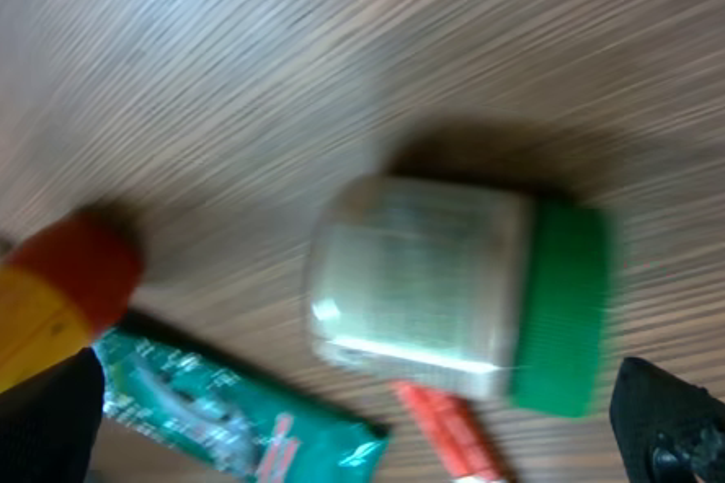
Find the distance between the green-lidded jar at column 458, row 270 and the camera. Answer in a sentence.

The green-lidded jar at column 458, row 270 is at a depth of 0.15 m.

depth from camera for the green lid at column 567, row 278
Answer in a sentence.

From the lens, the green lid at column 567, row 278 is about 0.15 m away.

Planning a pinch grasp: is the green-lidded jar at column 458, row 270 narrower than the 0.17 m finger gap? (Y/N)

Y.

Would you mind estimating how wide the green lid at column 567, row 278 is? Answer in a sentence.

A grasp on the green lid at column 567, row 278 requires a jaw opening of about 0.02 m.

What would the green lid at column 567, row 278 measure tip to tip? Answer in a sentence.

In the real world, the longest dimension of the green lid at column 567, row 278 is about 0.06 m.

